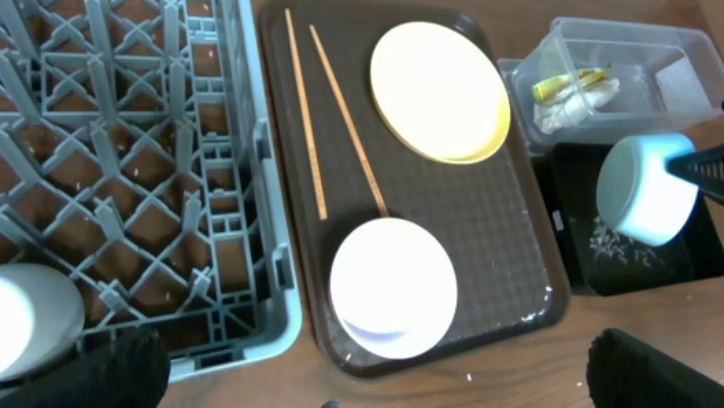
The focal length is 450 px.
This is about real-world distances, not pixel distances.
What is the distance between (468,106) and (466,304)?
239 millimetres

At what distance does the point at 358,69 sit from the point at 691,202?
1.181 ft

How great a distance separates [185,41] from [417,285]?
0.322 meters

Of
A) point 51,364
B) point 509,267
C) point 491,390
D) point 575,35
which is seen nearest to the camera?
point 51,364

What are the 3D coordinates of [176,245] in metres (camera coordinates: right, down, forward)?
(-0.150, 0.033, 0.362)

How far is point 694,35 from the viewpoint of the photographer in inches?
25.40

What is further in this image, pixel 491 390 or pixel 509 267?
pixel 509 267

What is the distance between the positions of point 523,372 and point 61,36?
21.28 inches

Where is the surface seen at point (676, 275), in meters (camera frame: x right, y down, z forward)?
(0.428, 0.097, 0.592)

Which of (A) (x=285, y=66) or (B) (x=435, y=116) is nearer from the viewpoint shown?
(A) (x=285, y=66)

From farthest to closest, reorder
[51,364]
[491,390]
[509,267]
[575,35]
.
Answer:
[575,35]
[509,267]
[491,390]
[51,364]

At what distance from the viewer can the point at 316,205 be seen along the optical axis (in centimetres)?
43.3

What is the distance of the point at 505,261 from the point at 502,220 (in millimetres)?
48

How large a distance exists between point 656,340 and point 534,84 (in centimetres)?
35.5

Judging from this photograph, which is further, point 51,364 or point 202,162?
point 202,162

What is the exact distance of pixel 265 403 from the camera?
0.367 m

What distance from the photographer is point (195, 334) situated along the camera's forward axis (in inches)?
13.83

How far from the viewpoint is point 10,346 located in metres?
0.236

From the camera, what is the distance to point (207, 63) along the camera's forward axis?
0.431 metres

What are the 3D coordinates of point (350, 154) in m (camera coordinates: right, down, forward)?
(-0.012, -0.051, 0.464)

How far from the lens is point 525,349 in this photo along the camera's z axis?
0.474 meters

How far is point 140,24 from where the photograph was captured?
40.7 cm

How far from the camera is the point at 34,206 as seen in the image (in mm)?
343
